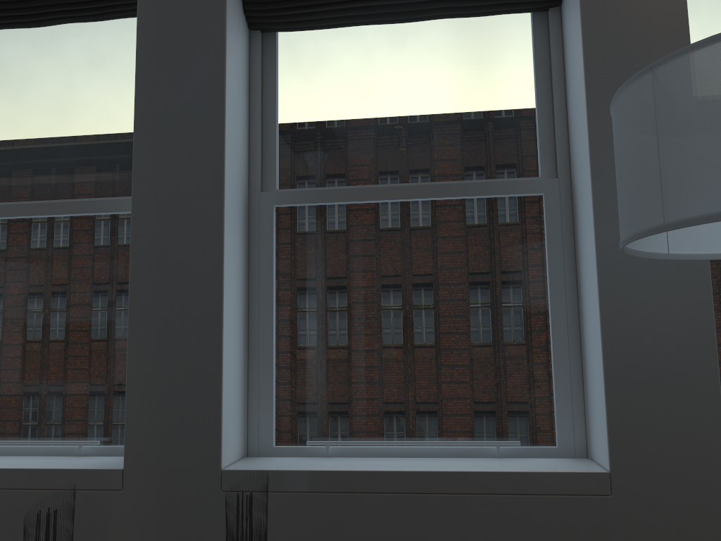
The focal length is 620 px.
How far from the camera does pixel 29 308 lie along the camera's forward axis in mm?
2930

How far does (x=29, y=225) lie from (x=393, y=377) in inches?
73.8

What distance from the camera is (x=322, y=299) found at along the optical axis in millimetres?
2767

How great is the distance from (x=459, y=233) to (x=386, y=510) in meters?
1.18

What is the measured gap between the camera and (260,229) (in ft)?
9.29

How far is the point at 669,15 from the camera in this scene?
240 centimetres

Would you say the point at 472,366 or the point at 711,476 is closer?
the point at 711,476

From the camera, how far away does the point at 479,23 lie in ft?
9.43

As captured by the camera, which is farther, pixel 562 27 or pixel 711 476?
pixel 562 27

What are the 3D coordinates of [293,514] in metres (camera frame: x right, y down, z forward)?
(-0.25, 0.91, 2.34)

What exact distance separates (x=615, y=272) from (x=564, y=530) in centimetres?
94

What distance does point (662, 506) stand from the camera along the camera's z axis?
7.18 feet

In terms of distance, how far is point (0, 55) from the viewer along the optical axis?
3158 millimetres

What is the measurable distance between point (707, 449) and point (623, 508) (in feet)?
1.18

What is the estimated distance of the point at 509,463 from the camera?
243cm

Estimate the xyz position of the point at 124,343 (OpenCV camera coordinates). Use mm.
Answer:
(-1079, 333, 2853)

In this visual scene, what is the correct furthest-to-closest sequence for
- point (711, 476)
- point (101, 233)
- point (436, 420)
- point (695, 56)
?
point (101, 233)
point (436, 420)
point (711, 476)
point (695, 56)

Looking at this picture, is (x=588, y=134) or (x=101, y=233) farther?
(x=101, y=233)

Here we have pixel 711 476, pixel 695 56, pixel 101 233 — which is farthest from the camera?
pixel 101 233

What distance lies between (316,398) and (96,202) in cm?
139

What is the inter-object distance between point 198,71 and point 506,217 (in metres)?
1.45

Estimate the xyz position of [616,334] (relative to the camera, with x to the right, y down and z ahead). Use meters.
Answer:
(0.93, 0.24, 2.28)

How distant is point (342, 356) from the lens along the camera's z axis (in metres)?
2.73
